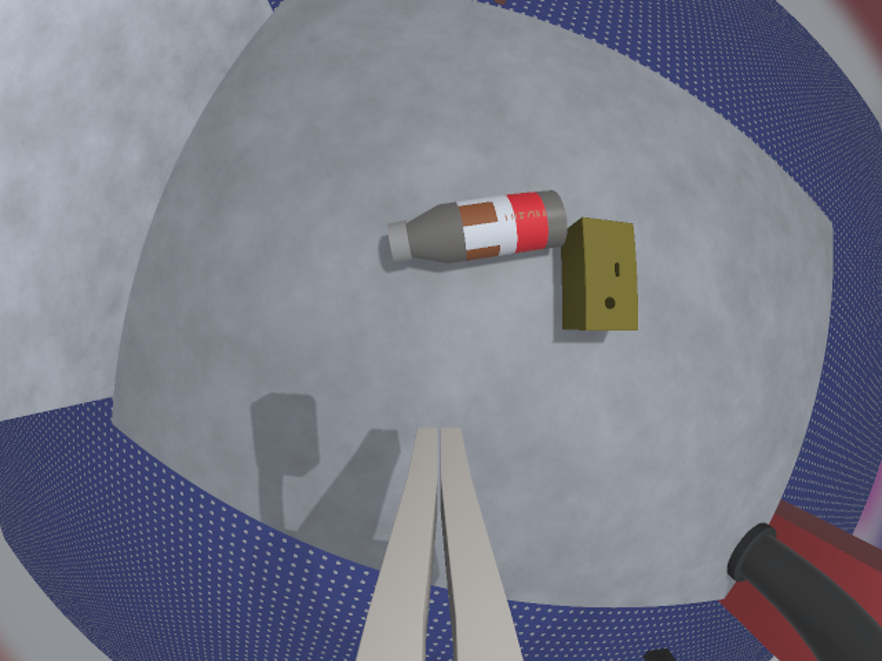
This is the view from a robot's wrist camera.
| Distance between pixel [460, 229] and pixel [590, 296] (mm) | 100 millimeters |
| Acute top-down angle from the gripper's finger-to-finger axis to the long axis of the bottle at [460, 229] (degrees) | 10 deg |
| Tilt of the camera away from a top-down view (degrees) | 1 deg |
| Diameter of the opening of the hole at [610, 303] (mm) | 9 millimeters |
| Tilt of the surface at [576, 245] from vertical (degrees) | 1 deg |
